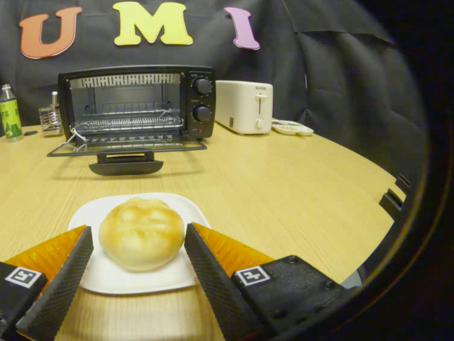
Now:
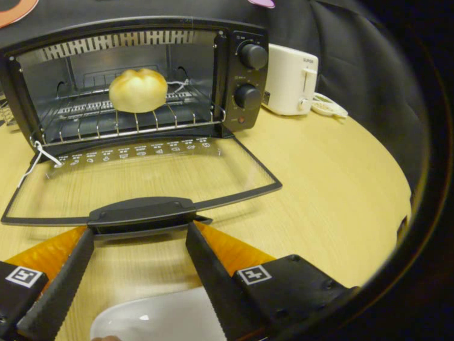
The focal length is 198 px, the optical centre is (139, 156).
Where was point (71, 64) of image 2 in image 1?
[95, 95]
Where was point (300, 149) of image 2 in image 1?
[251, 150]
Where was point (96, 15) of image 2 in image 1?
[115, 60]
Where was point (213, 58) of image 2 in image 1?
[179, 90]
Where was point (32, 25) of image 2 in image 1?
[67, 61]
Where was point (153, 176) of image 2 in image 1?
hidden
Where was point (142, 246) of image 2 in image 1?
[121, 181]
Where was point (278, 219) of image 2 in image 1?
[214, 177]
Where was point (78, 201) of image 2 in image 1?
[89, 164]
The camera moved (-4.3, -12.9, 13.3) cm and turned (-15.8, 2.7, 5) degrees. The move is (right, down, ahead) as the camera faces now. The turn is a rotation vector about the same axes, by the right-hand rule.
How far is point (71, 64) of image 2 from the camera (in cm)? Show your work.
Match in image 1: (95, 95)
Lens distortion: too large to triangulate
Depth by eye: about 34.6 cm
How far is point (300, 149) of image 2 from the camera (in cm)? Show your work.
Match in image 1: (251, 150)
Lens distortion: too large to triangulate
Depth by eye: about 24.5 cm
